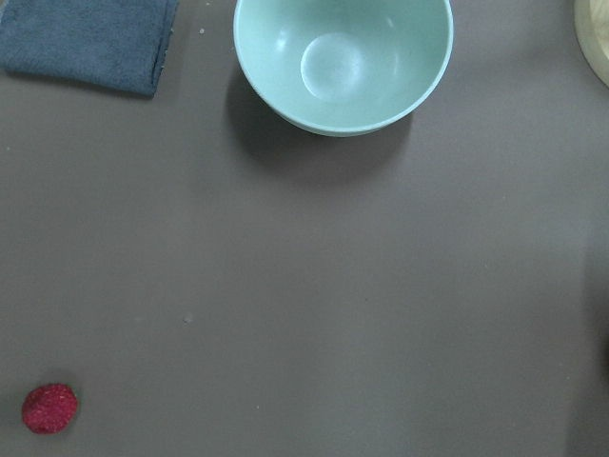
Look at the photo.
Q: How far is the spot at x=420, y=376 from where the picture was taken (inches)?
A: approximately 11.8 inches
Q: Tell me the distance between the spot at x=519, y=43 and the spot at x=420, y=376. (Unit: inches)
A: approximately 9.9 inches
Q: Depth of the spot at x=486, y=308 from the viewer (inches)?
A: approximately 12.0 inches
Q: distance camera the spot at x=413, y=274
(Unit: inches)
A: approximately 12.1 inches
